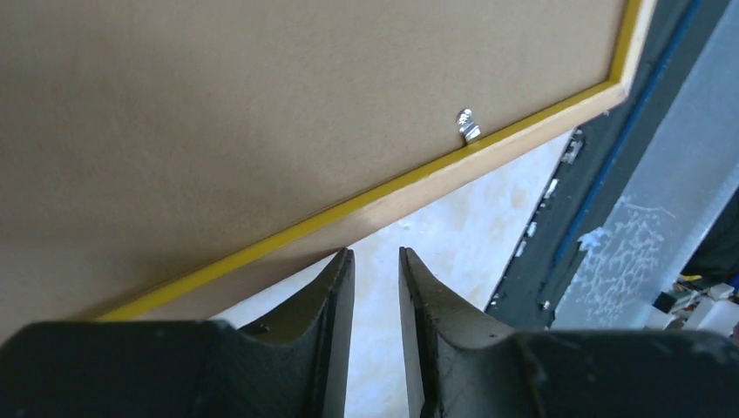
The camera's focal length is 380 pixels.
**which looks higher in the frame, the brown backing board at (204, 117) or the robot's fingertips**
In the frame, the brown backing board at (204, 117) appears higher than the robot's fingertips.

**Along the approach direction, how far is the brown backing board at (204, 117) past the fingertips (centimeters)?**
To be level with the brown backing board at (204, 117), the gripper must still advance 1.1 centimeters.

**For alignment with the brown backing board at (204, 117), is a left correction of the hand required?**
yes

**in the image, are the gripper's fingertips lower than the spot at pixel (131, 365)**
No.

